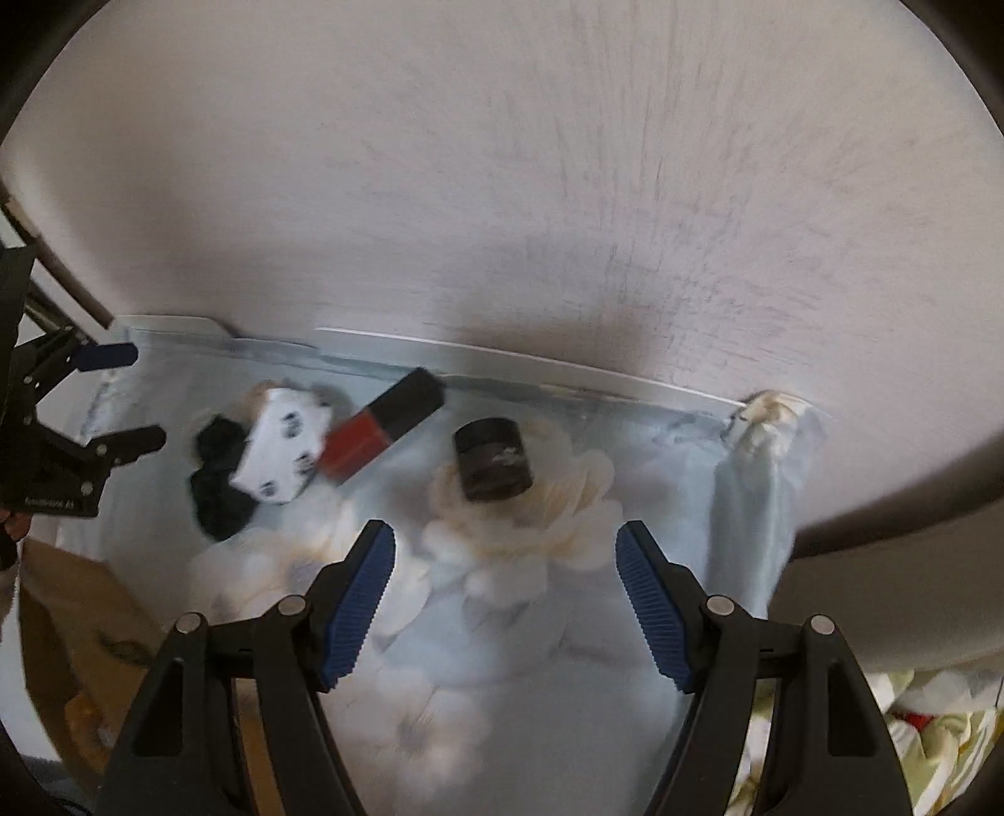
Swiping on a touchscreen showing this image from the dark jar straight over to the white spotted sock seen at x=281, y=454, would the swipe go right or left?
left

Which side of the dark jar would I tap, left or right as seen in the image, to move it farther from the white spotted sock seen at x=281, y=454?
left

